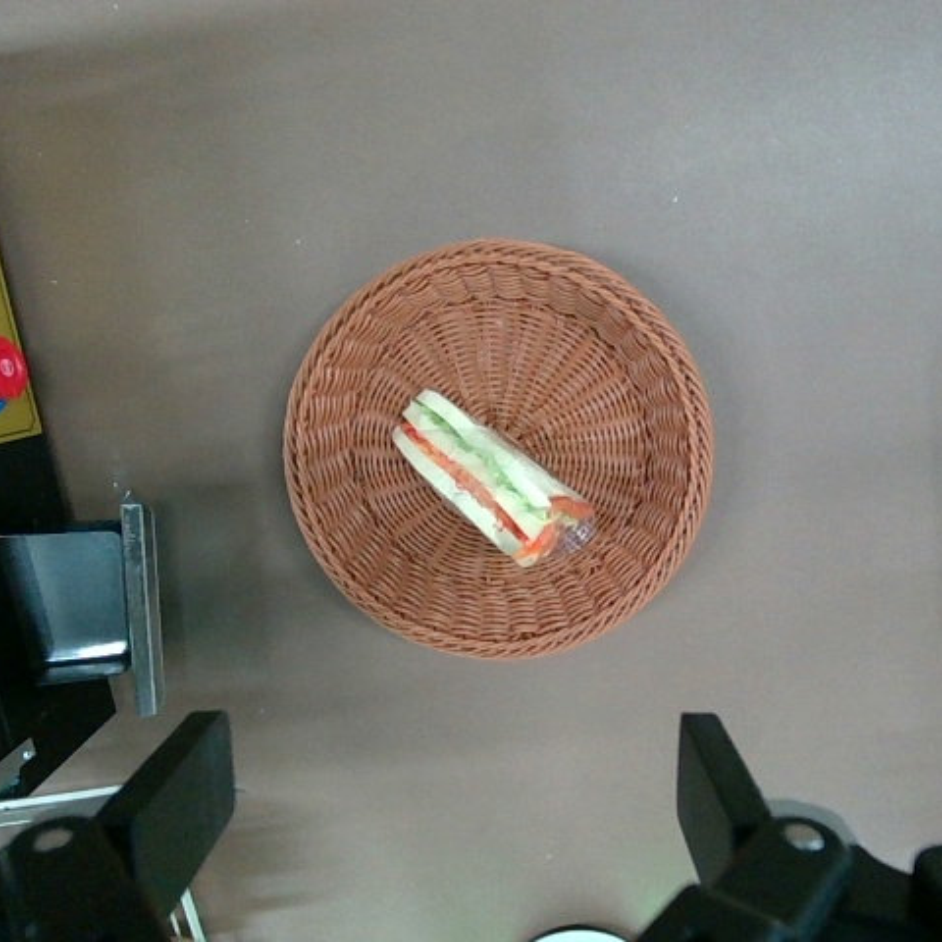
Set the gripper width for the basket seen at 536,338: how wide is it?
(A) 290 millimetres
(B) 144 millimetres
(C) 584 millimetres
=> A
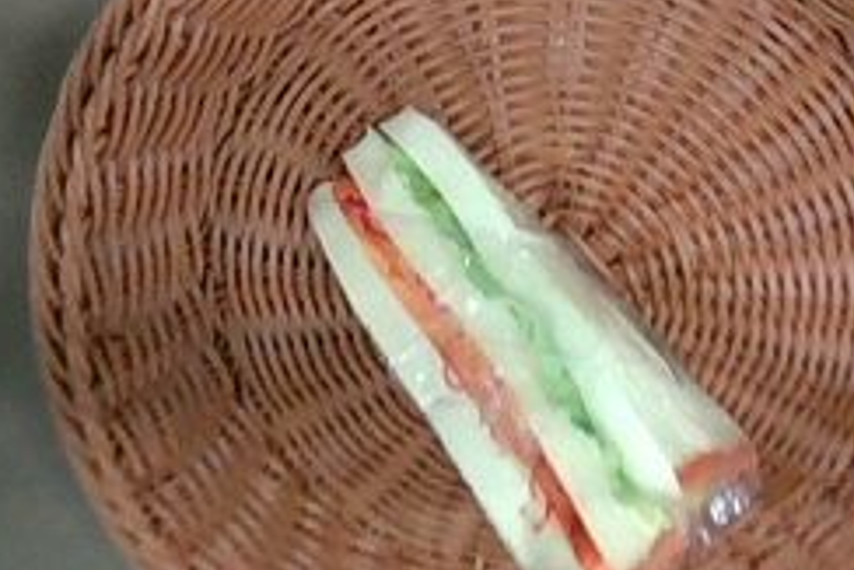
Set the gripper width for the sandwich seen at 607,466: how wide is it?
(A) 28 millimetres
(B) 123 millimetres
(C) 58 millimetres
=> C
